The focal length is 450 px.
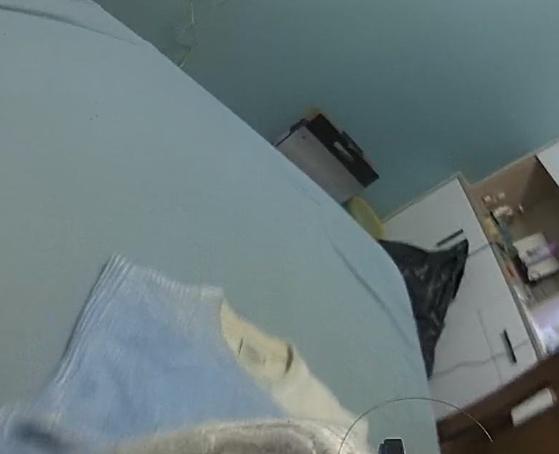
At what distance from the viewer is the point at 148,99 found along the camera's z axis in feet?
2.58

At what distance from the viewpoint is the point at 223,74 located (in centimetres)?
177.8

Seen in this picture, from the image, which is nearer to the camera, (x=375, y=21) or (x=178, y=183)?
(x=178, y=183)

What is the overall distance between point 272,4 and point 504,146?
128.6 centimetres

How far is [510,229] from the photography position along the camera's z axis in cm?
207.6

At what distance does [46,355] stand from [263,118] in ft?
5.41

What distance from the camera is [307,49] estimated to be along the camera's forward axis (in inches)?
67.75

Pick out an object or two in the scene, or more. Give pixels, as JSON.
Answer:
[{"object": "cream-and-blue knitted garment", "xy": [154, 354]}]

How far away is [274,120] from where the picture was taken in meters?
1.93

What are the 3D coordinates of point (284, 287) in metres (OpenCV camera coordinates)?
(0.008, 0.108, 0.786)

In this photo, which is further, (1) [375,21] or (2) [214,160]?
(1) [375,21]

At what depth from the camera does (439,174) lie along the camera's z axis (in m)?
2.12

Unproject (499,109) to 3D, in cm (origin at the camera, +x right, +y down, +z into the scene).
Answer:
(98.8, -60.3, 185.9)

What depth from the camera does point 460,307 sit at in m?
1.66

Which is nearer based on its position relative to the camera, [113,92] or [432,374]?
[113,92]

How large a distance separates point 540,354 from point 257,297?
1.18 metres

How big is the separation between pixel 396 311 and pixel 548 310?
85.2 cm

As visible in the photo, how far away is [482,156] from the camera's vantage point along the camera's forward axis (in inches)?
80.02
